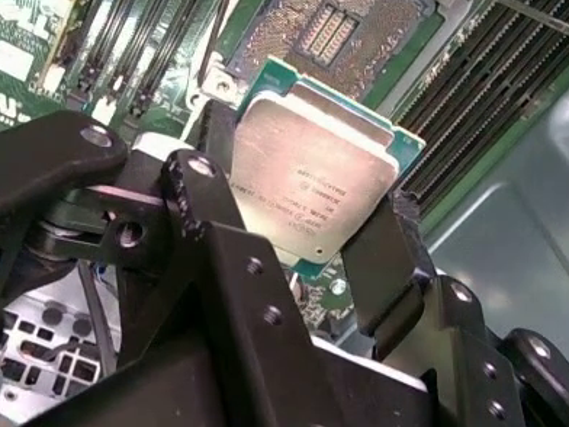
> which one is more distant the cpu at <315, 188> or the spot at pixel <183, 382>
cpu at <315, 188>
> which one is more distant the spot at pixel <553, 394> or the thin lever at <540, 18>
thin lever at <540, 18>
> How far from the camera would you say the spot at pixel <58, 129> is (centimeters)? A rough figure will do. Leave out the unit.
10
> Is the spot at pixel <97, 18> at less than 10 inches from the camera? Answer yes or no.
Yes
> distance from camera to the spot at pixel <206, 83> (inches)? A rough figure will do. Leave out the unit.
8
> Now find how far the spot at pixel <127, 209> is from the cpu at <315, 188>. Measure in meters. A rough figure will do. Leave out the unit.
0.06
